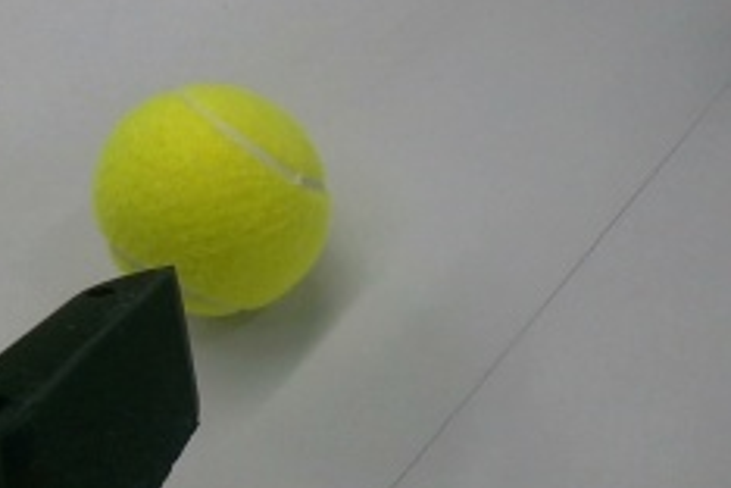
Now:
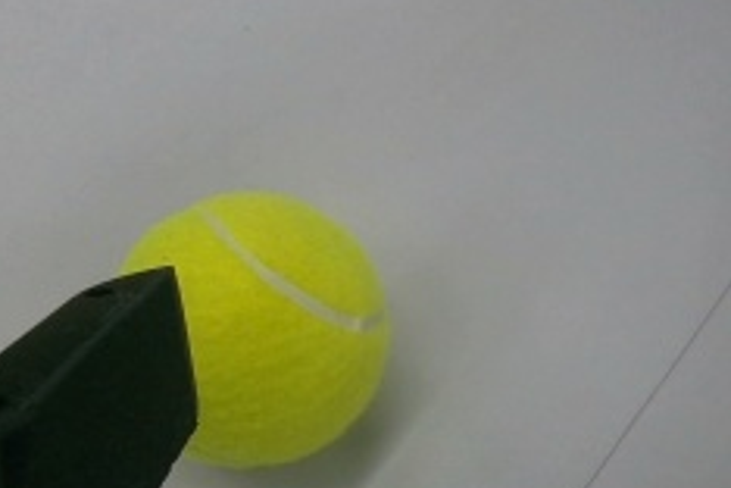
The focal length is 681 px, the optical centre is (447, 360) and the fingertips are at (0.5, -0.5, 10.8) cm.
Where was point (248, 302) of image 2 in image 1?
[207, 144]
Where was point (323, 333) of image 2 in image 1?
[268, 177]
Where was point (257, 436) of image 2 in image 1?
[212, 260]
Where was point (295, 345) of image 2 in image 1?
[244, 181]
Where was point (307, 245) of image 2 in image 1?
[258, 114]
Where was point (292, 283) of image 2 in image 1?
[243, 135]
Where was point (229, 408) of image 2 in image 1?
[189, 232]
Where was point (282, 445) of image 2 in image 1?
[235, 274]
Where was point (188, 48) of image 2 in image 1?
[174, 22]
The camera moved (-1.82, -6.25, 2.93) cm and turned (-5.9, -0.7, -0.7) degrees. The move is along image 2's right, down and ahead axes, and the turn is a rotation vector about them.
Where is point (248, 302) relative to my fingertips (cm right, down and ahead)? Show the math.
In image 1: (207, 144)
Lens distortion: small
Corrected for the turn = (207, 144) rotated by (5.9, 0.7, 0.7) degrees = (210, 62)
Disparity in y = 62 - 302 = -240 px
Pixels from centre = 62 - 360 = -298 px
Depth = (focal length * move down - pixels from centre * move ahead) / disparity = (681 * (-6.25) - (-298) * 2.93) / (-240) = (-4256.25 - (-873.14)) / (-240) = -3383.11 / (-240) = 14.1 cm
Right of the camera = (x - centre x) * depth / focal length = (248 - 447) * 14.1 / 681 = -4.1 cm
Down from the camera = (y - centre y) * depth / focal length = (302 - 360) * 14.1 / 681 = -1.2 cm
Offset = (right, down, depth) - fingertips = (-4.1, -1.2, 14.1) - (0.5, -0.5, 10.8) = (-4.6, -0.7, 3.3) cm
Would closing now pinch that exact spot? no
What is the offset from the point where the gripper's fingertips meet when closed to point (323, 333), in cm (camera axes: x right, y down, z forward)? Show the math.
In image 1: (268, 177)
Lens distortion: small
Corrected for the turn = (268, 177) rotated by (5.9, 0.7, 0.7) degrees = (274, 98)
Disparity in y = 98 - 333 = -235 px
Pixels from centre = 98 - 360 = -262 px
Depth = (focal length * move down - pixels from centre * move ahead) / disparity = (681 * (-6.25) - (-262) * 2.93) / (-235) = (-4256.25 - (-767.66)) / (-235) = -3488.59 / (-235) = 14.8 cm
Right of the camera = (x - centre x) * depth / focal length = (323 - 447) * 14.8 / 681 = -2.7 cm
Down from the camera = (y - centre y) * depth / focal length = (333 - 360) * 14.8 / 681 = -0.6 cm
Offset = (right, down, depth) - fingertips = (-2.7, -0.6, 14.8) - (0.5, -0.5, 10.8) = (-3.2, -0.1, 4.0) cm
Would closing now pinch that exact spot? no
